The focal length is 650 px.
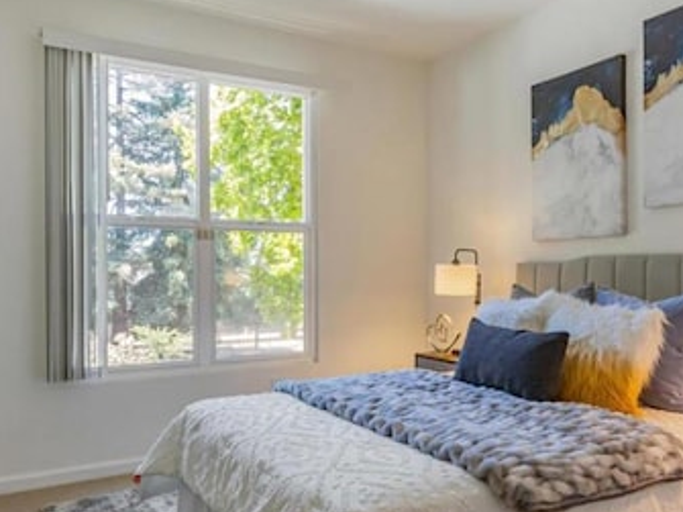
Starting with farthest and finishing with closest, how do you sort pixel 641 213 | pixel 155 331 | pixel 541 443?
pixel 155 331
pixel 641 213
pixel 541 443

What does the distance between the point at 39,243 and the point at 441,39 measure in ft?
9.37

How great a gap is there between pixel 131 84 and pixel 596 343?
9.50 ft

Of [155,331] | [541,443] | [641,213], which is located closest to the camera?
[541,443]

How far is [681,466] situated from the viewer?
198 centimetres

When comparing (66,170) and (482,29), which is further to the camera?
(482,29)

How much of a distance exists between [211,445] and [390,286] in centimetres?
252

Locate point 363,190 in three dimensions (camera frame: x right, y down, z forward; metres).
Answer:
(0.16, -0.46, 4.57)

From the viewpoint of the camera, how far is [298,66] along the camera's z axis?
4.32 m

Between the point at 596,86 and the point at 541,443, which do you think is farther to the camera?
the point at 596,86

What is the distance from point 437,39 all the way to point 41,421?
3408 millimetres

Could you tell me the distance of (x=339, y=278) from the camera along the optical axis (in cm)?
446

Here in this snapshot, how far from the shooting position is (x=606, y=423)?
6.88 feet

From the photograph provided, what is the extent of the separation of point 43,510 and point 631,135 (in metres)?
3.45

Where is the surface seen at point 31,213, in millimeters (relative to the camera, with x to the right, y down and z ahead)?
(-1653, -230, 3536)

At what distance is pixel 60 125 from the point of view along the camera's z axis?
11.5 feet

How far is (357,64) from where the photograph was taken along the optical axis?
15.0ft

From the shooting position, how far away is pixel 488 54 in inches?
169

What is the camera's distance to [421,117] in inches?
191

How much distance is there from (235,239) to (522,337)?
81.7 inches

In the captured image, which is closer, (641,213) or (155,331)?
(641,213)

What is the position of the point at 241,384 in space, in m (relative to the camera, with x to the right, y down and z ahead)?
(-0.62, 0.81, 4.09)

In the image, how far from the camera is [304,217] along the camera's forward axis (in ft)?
14.3
